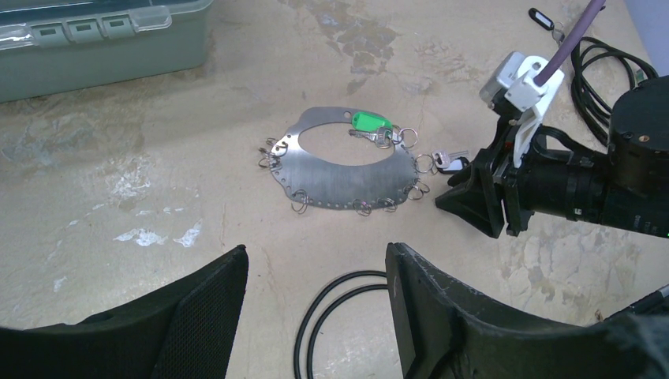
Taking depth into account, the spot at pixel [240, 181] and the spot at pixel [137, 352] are 29.0 centimeters apart.
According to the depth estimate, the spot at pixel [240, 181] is 34.3 centimeters from the camera.
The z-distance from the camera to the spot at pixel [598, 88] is 53.0 centimeters.
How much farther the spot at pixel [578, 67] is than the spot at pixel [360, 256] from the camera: 14.4 centimeters.
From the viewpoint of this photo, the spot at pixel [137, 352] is 6.3 centimeters away.
